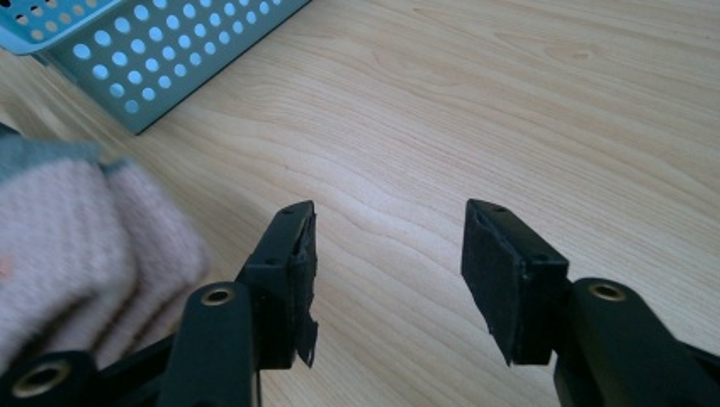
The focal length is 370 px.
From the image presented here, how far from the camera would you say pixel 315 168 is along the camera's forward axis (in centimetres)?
23.7

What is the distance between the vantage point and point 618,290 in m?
0.067

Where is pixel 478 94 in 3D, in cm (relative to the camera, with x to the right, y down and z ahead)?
(8.0, -7.4, 24.9)

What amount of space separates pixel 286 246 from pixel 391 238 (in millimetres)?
128

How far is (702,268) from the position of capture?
0.168 m

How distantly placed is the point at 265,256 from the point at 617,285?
6.7 centimetres

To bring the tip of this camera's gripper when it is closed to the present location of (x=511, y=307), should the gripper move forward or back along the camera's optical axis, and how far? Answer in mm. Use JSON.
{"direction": "back", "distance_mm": 39}

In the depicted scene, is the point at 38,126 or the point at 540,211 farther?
the point at 38,126

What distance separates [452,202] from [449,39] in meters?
0.149

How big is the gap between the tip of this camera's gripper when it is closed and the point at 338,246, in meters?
0.096

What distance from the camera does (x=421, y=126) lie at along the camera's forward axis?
0.242 metres

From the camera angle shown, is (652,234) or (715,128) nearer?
(652,234)

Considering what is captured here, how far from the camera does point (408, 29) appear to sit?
300mm

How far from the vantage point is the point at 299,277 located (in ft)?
0.256

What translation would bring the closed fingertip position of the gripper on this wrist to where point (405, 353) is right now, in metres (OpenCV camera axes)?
(0.012, 0.063, 0.058)

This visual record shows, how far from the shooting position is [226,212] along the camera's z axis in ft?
0.755

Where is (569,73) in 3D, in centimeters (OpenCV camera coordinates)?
(14.1, -8.7, 24.6)

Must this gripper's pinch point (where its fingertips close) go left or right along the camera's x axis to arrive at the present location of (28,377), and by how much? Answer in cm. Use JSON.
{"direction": "left", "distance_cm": 5.7}

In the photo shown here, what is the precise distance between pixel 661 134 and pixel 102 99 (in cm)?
35.1

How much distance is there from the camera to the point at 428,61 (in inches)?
10.82

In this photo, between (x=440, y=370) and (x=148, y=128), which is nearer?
(x=440, y=370)

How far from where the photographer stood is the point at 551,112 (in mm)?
231

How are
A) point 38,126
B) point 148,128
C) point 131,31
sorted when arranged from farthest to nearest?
point 38,126 > point 148,128 > point 131,31

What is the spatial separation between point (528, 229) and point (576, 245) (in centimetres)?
12.5

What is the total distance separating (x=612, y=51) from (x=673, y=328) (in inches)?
7.29

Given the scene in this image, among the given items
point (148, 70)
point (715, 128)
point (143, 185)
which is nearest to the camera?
point (143, 185)

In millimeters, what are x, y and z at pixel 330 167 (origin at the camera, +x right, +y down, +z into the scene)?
(-19, -23, 236)
